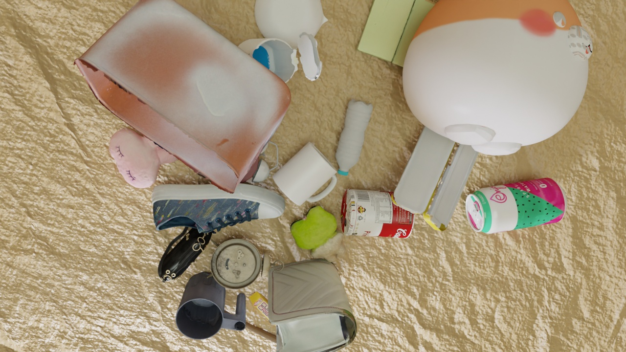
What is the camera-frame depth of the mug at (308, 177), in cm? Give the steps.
Opposite edges: (285, 196), (326, 159)
True size across the line of sight ~ 10.1 cm
Apparent size = sqrt((326 - 285)**2 + (196 - 159)**2) = 55 px
Focal length ~ 450 px
Depth = focal length * true size / apparent size = 450 * 10.1 / 55 = 82.6 cm
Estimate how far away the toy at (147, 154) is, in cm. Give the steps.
Opposite edges: (109, 141), (157, 174)
True size across the line of sight ~ 10.1 cm
Apparent size = sqrt((157 - 109)**2 + (174 - 141)**2) = 58 px
Depth = focal length * true size / apparent size = 450 * 10.1 / 58 = 78.4 cm
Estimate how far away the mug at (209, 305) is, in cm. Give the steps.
Opposite edges: (176, 311), (245, 311)
True size across the line of sight ~ 12.9 cm
Apparent size = 245 - 176 = 69 px
Depth = focal length * true size / apparent size = 450 * 12.9 / 69 = 84.1 cm
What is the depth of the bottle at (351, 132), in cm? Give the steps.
Opposite edges: (361, 101), (342, 175)
True size across the line of sight ~ 13.8 cm
Apparent size = sqrt((361 - 342)**2 + (175 - 101)**2) = 76 px
Depth = focal length * true size / apparent size = 450 * 13.8 / 76 = 81.7 cm
